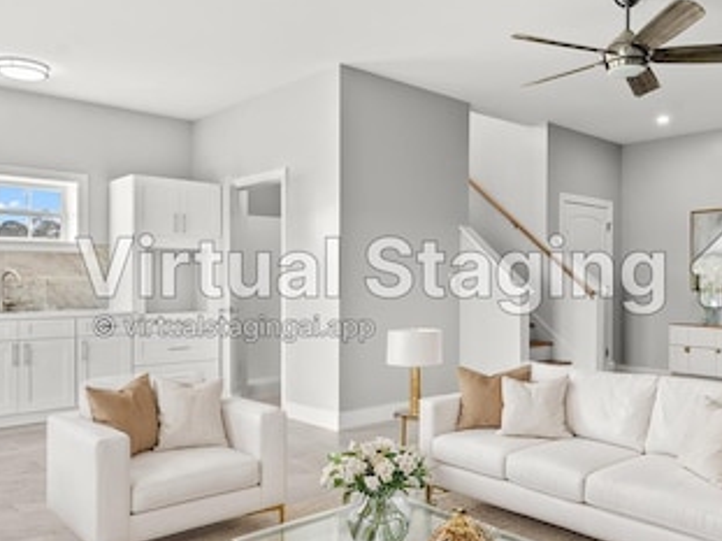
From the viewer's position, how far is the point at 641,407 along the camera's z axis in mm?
3318

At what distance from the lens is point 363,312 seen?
230 inches

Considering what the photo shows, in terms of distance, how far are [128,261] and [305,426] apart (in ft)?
8.35

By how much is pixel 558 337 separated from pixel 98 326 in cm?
444

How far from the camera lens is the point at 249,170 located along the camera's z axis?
270 inches

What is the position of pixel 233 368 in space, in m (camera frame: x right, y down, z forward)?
(-1.23, 0.97, 7.13)

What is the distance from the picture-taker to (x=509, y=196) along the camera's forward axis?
8.00 metres

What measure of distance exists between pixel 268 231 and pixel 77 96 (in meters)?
2.30

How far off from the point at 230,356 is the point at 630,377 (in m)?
4.43

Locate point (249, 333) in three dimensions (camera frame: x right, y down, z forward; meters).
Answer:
(-1.14, 0.67, 7.62)

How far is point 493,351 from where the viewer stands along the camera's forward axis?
20.8ft

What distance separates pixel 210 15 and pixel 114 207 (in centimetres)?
300

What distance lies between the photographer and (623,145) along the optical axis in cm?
837

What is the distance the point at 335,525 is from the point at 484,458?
1.01m

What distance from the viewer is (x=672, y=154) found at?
7.88 meters

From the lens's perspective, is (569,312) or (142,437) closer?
(142,437)

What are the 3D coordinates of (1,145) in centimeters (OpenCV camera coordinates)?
(-314, -111, 667)

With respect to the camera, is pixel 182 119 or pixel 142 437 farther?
pixel 182 119

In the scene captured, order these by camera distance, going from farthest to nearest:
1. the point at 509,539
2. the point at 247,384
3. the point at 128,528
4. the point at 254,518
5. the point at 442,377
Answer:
the point at 247,384
the point at 442,377
the point at 254,518
the point at 128,528
the point at 509,539

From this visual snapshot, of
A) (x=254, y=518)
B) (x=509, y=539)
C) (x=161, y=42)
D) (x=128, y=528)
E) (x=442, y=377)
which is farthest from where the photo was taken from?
(x=442, y=377)

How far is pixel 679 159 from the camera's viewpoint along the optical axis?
7.81m

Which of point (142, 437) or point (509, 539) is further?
point (142, 437)

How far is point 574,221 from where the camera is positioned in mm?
7837
